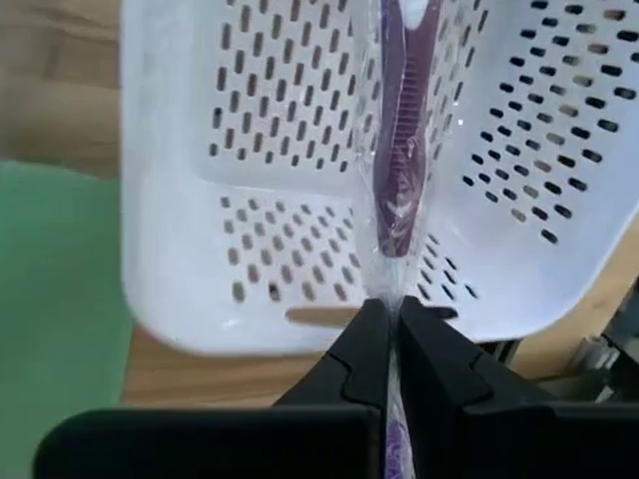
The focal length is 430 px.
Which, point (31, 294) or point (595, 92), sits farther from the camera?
point (31, 294)

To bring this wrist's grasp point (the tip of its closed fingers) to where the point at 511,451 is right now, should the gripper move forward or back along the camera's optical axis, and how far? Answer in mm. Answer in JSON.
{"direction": "back", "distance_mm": 66}

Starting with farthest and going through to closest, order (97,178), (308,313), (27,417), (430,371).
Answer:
(27,417) → (97,178) → (308,313) → (430,371)

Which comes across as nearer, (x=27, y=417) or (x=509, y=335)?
(x=509, y=335)

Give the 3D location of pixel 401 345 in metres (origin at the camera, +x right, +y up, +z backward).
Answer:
(0.016, -0.021, -0.084)

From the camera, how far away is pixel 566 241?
140mm

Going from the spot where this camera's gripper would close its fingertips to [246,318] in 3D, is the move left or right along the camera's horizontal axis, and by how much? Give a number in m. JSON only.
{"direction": "left", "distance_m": 0.039}

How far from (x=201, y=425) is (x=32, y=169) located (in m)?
0.147

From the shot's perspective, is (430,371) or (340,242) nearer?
(430,371)

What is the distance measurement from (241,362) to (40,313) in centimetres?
9.5

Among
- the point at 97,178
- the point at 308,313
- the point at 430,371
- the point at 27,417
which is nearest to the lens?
the point at 430,371

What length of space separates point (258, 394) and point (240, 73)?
0.173m

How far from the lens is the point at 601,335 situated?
1.041ft

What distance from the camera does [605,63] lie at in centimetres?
12.7

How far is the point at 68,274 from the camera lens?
167mm

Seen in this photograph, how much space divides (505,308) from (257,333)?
0.088 metres

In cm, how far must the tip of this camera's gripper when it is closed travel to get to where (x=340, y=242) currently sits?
5.8

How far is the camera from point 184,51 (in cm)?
14.3

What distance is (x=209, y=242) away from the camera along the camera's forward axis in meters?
0.143

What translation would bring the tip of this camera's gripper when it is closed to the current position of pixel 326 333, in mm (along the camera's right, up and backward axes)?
(-17, -8, -14)

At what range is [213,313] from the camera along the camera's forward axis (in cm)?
12.0

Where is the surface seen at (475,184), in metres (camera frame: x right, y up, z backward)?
(0.067, 0.024, -0.178)

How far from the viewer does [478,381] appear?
0.062 m

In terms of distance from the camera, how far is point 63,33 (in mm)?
131

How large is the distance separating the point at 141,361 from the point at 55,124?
11.6cm

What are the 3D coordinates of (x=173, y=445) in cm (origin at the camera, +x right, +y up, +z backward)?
(-1.2, -1.7, -3.5)

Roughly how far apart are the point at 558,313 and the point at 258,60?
0.444ft
